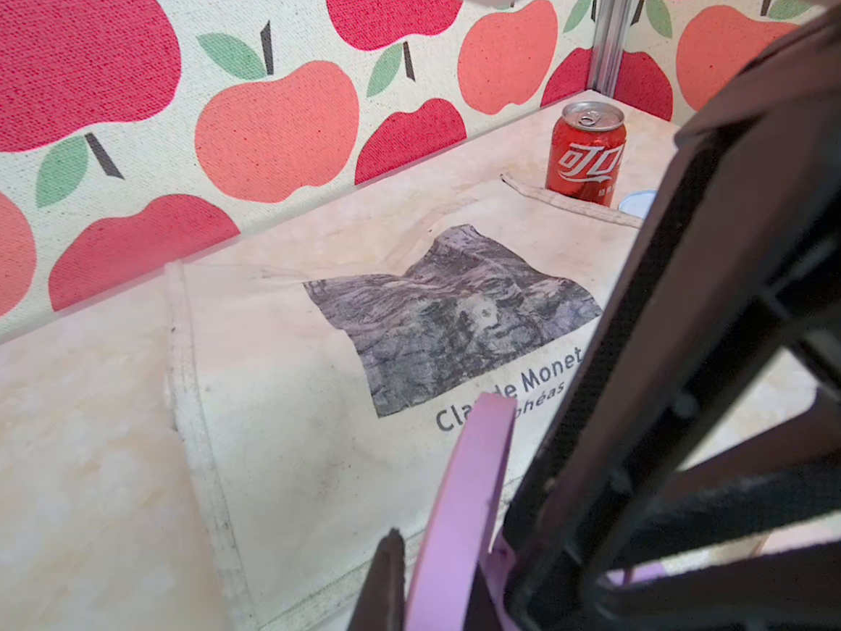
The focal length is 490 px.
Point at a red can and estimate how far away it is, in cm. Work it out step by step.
Position in the image: (590, 130)
Edge pixels: (551, 141), (621, 158)
Size in the image = √((621 − 551)² + (158 − 141)²) = 72 px
Actual size ≈ 6.3 cm
Distance from the camera = focal length × actual size / size in the image = 490 × 6.3 / 72 = 42.9 cm
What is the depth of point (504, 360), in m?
0.298
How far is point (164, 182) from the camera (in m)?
0.480
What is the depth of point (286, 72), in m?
0.505
